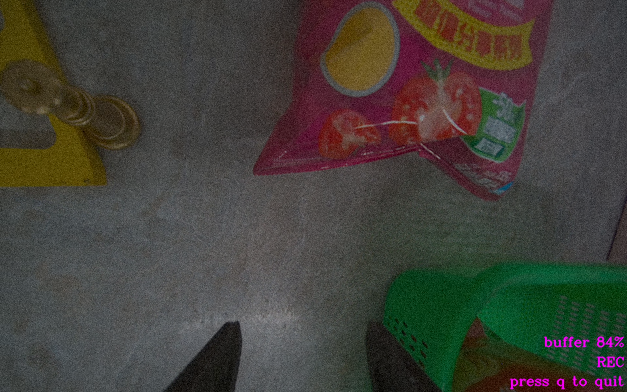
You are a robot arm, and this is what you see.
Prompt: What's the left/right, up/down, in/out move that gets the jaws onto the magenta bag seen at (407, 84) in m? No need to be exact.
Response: 0.05 right, 0.09 up, 0.07 forward

